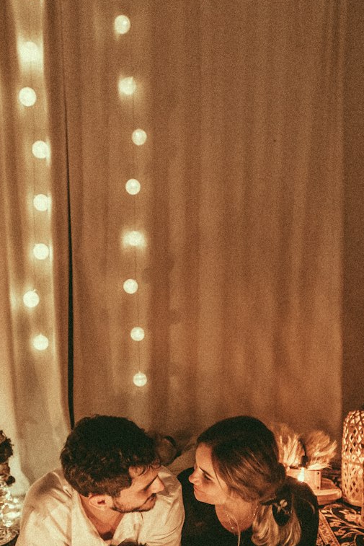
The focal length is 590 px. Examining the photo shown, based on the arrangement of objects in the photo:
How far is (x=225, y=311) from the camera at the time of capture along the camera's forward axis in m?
3.13

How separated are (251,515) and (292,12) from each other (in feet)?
8.82

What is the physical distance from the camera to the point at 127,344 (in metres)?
2.88

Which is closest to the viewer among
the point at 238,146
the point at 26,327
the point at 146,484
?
the point at 146,484

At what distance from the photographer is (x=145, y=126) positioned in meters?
3.02

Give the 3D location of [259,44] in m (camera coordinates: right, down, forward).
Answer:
(0.39, -1.14, 3.27)

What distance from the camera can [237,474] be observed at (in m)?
1.48

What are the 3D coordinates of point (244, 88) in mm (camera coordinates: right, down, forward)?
(317, -924, 3243)

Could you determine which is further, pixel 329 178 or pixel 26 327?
pixel 329 178

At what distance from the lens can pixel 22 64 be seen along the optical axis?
2.79m

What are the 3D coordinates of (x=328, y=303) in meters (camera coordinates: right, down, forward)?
(0.81, 0.18, 3.33)

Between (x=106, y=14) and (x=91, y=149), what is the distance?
0.62 m

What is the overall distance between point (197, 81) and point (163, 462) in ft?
6.21

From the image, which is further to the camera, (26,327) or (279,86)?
(279,86)

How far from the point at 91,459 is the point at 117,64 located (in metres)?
2.17

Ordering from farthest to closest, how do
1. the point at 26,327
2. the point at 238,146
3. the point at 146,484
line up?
1. the point at 238,146
2. the point at 26,327
3. the point at 146,484

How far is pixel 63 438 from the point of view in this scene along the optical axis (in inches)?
105

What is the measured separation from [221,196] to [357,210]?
3.07 ft

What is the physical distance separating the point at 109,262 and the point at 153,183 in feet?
1.50

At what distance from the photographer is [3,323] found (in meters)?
2.61

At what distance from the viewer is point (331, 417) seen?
328 centimetres

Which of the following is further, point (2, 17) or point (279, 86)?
point (279, 86)

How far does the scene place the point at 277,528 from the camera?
1607mm
